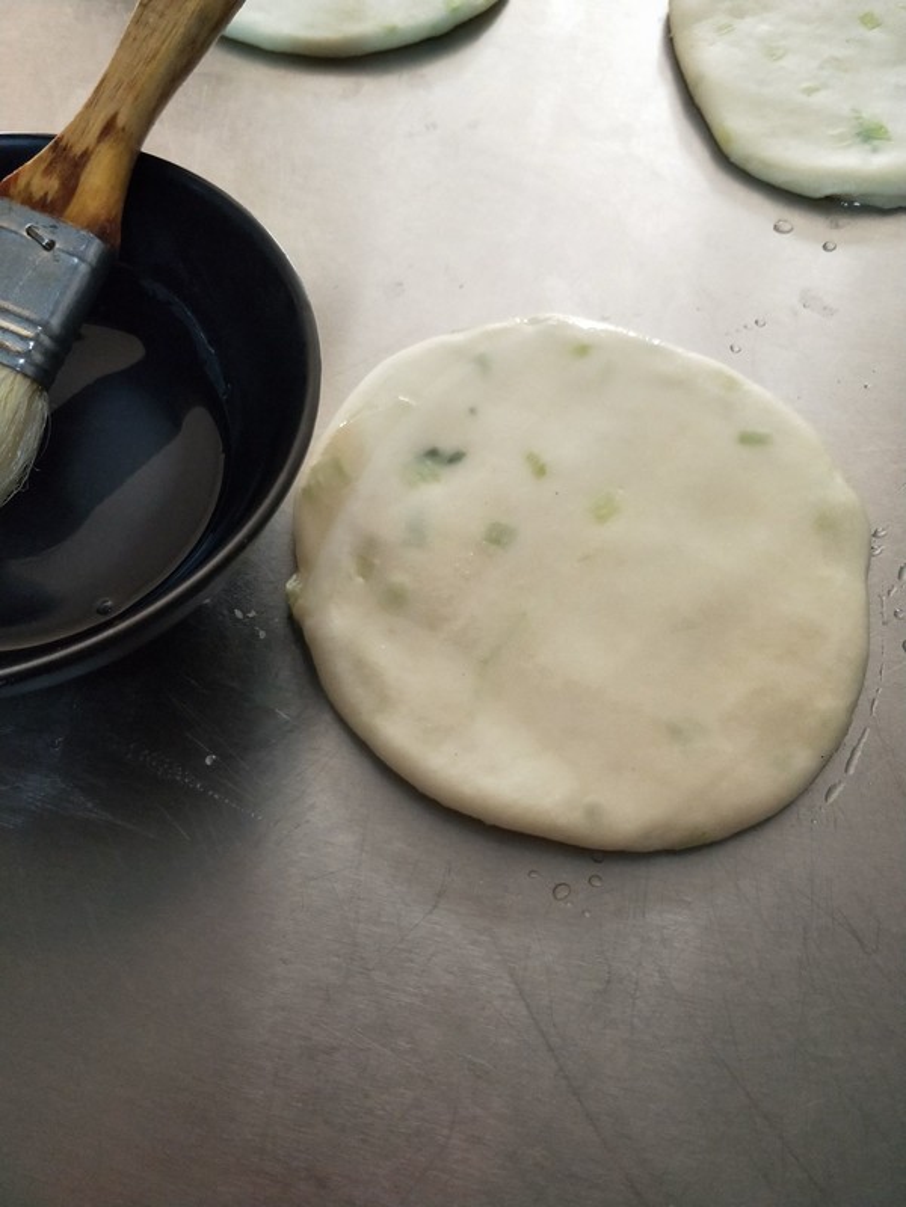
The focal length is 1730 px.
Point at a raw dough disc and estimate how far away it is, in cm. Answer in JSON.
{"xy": [583, 583], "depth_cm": 36.8}
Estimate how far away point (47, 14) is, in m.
0.48
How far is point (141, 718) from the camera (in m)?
0.37
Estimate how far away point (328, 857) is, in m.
0.36
